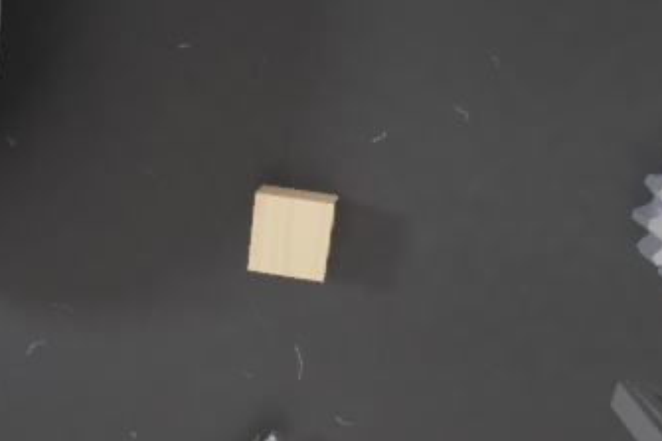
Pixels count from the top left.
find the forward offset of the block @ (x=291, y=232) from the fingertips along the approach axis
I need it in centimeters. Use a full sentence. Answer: Along the gripper's pointing direction, the block @ (x=291, y=232) lies ahead of the fingertips by 8.2 cm.
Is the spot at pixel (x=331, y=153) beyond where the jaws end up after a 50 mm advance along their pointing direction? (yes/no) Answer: Yes.
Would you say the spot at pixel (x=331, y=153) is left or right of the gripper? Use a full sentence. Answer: To line up with the spot at pixel (x=331, y=153), the gripper must shift right.
